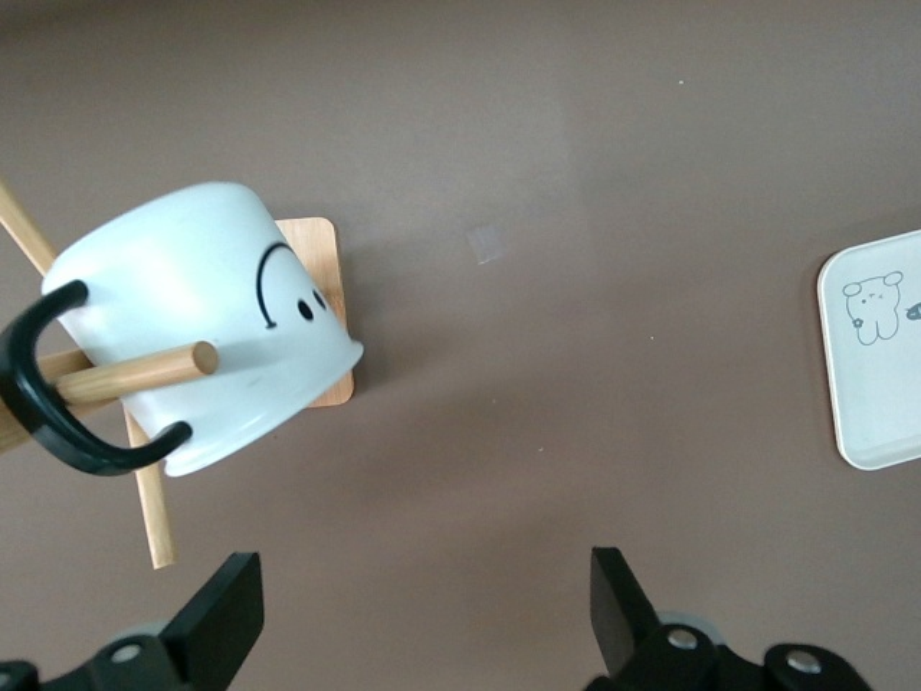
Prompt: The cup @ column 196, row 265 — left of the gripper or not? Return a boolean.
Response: True

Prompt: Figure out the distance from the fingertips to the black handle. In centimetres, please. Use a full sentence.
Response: The gap between the jaw tips and the black handle is about 12.3cm.

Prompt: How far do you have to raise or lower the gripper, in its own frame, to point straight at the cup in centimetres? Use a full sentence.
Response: Measured in the wrist cam image, the cup's vertical distance from the end effector's aim line is 8.9cm up.

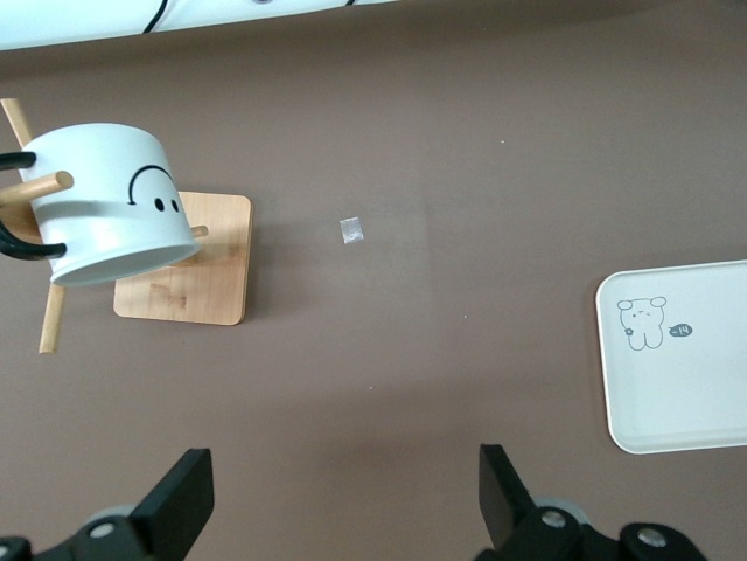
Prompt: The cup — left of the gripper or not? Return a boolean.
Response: True

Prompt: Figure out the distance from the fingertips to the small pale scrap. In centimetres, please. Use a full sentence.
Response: The gap between the jaw tips and the small pale scrap is about 41.5cm.

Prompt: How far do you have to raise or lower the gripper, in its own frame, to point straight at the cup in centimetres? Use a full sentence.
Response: Measured in the wrist cam image, the cup's vertical distance from the end effector's aim line is 8.9cm up.

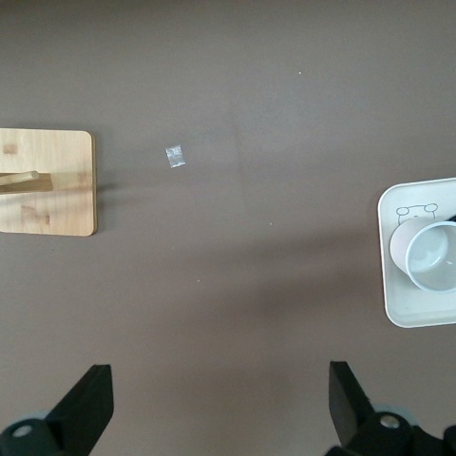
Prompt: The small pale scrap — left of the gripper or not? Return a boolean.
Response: True

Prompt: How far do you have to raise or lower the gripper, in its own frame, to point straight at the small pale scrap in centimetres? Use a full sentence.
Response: Measured in the wrist cam image, the small pale scrap's vertical distance from the end effector's aim line is 14.7cm up.

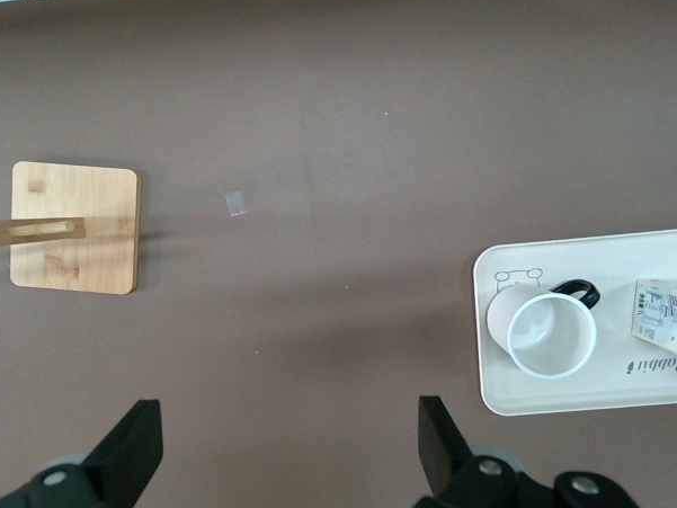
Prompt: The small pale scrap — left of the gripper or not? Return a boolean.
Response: True

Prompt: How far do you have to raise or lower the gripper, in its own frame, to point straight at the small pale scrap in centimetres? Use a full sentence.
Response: Measured in the wrist cam image, the small pale scrap's vertical distance from the end effector's aim line is 8.3cm up.

